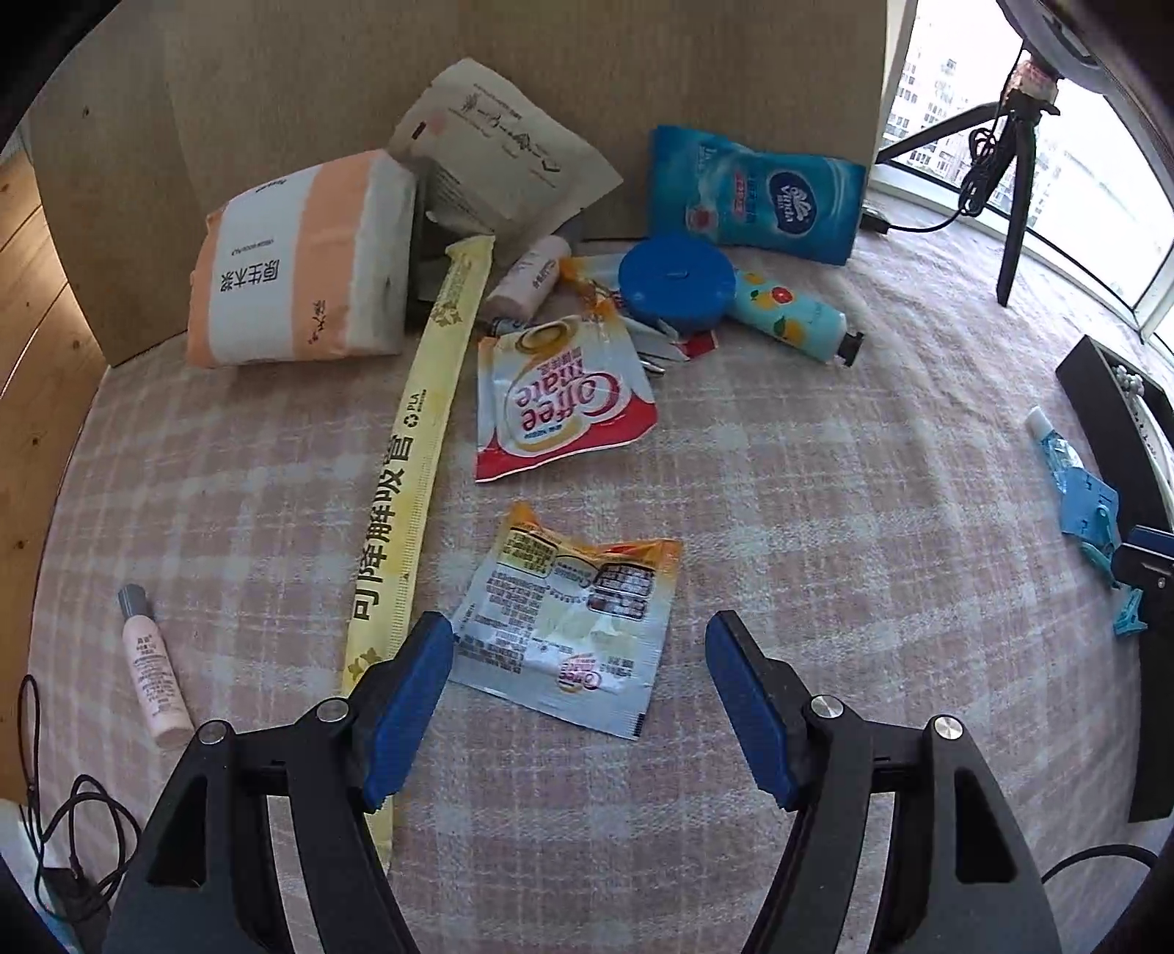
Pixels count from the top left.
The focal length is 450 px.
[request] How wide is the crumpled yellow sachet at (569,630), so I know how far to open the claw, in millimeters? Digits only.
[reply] 59
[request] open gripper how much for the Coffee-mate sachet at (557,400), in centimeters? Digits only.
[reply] 5.9
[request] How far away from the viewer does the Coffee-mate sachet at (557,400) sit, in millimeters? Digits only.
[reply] 154
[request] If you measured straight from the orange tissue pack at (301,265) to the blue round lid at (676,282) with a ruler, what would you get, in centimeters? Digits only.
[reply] 14.7
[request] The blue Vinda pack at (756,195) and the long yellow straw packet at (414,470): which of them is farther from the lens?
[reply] blue Vinda pack
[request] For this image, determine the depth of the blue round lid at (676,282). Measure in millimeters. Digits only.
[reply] 165
